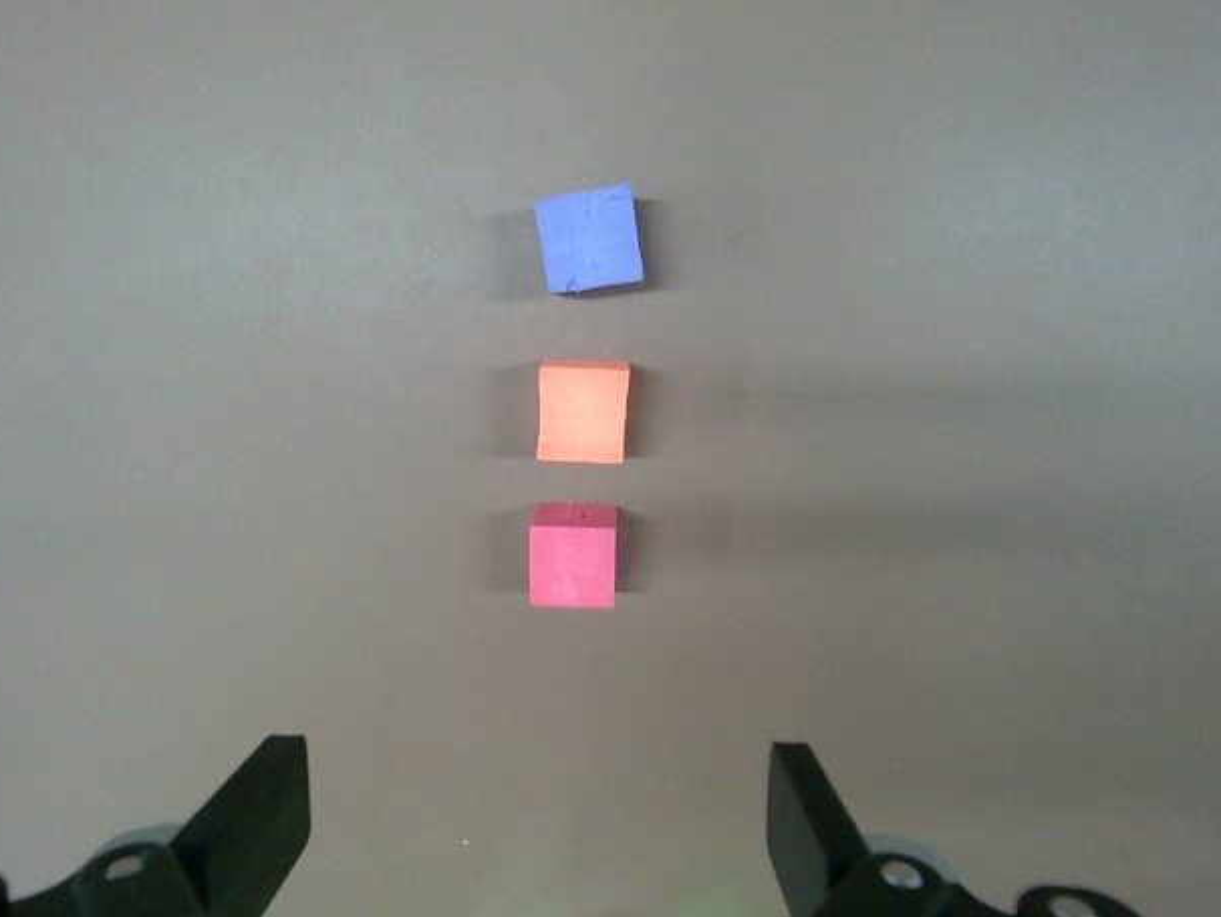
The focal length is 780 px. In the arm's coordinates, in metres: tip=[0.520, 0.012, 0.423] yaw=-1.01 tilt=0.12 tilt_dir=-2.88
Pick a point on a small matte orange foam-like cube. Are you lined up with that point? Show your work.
Small matte orange foam-like cube: at (583, 412)
Going straight down, the gripper lands at: (594, 461)
Error right in the image ≈ -0.005 m
Error up in the image ≈ 0.043 m
Image right, in the arm's axes = (cos(yaw), sin(yaw)) = (cos(-1.01), sin(-1.01)) = (0.532, -0.847)
Image up, in the arm's axes = (-sin(yaw), cos(yaw)) = (0.847, 0.532)
Move = error right × image right + error up × image up = -0.005 × (0.532, -0.847) + 0.043 × (0.847, 0.532) = (0.034, 0.027) m
New position = tip + move = (0.520, 0.012) + (0.034, 0.027) = (0.554, 0.039) m
Distance to move = √(0.034² + 0.027²) = 0.043 m
Lined up (within 0.02 m)? 0.043 ≥ 0.02, so no
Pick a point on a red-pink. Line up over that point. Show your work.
Red-pink: at (573, 557)
Going straight down, the gripper lands at: (594, 461)
Error right in the image ≈ -0.014 m
Error up in the image ≈ -0.058 m
Image right, in the arm's axes = (cos(yaw), sin(yaw)) = (cos(-1.01), sin(-1.01)) = (0.532, -0.847)
Image up, in the arm's axes = (-sin(yaw), cos(yaw)) = (0.847, 0.532)
Move = error right × image right + error up × image up = -0.014 × (0.532, -0.847) + (-0.058) × (0.847, 0.532) = (-0.057, -0.019) m
New position = tip + move = (0.520, 0.012) + (-0.057, -0.019) = (0.463, -0.007) m
Distance to move = √((-0.057)² + (-0.019)²) = 0.060 m
Lined up before moving (within 0.02 m)? 0.060 ≥ 0.02, so no
